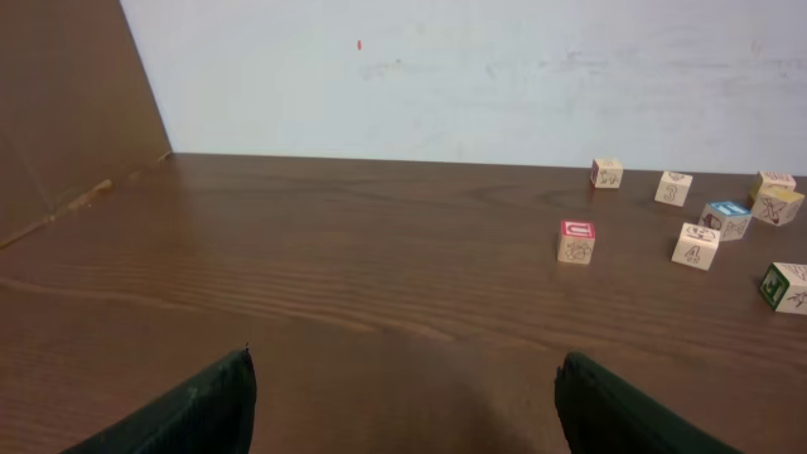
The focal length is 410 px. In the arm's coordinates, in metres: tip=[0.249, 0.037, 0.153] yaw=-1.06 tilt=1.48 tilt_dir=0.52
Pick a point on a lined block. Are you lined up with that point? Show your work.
Lined block: pixel (726, 216)
Where the gripper would land if lowered straight down: below the image
Error right in the image: about 0.311 m
Error up in the image: about 0.288 m
Image right, in the arm's axes = (cos(yaw), sin(yaw)) = (cos(-1.06), sin(-1.06)) = (0.489, -0.872)
Image up, in the arm's axes = (-sin(yaw), cos(yaw)) = (0.872, 0.489)
Move = error right * image right + error up * image up = 0.311 * (0.489, -0.872) + 0.288 * (0.872, 0.489) = (0.403, -0.130) m
New position = tip + move = (0.249, 0.037) + (0.403, -0.130) = (0.652, -0.093) m
Length of the move = sqrt(0.403^2 + (-0.130)^2) = 0.423 m
Lined up (within 0.02 m)? 0.423 >= 0.02, so no
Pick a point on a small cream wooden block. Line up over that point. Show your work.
Small cream wooden block: pixel (699, 238)
Where the gripper would land if lowered straight down: below the image
Error right in the image: about 0.263 m
Error up in the image: about 0.250 m
Image right, in the arm's axes = (cos(yaw), sin(yaw)) = (cos(-1.06), sin(-1.06)) = (0.489, -0.872)
Image up, in the arm's axes = (-sin(yaw), cos(yaw)) = (0.872, 0.489)
Move = error right * image right + error up * image up = 0.263 * (0.489, -0.872) + 0.250 * (0.872, 0.489) = (0.347, -0.107) m
New position = tip + move = (0.249, 0.037) + (0.347, -0.107) = (0.596, -0.070) m
Length of the move = sqrt(0.347^2 + (-0.107)^2) = 0.363 m
Already lined up (within 0.02 m)? 0.363 >= 0.02, so no
